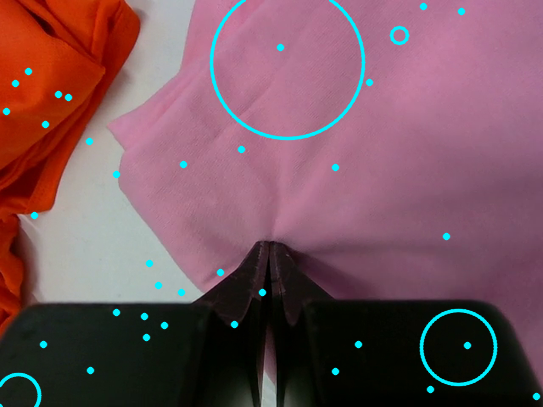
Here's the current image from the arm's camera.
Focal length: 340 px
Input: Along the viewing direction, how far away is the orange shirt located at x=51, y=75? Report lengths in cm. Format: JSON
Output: {"estimate_cm": 17.8}
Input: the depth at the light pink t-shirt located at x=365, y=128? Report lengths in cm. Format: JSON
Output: {"estimate_cm": 12.7}
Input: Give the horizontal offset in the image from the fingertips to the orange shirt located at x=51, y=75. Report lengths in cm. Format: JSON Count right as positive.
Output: {"right_cm": -11.8}
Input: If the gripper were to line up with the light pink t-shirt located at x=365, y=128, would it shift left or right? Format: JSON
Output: {"estimate": "right"}
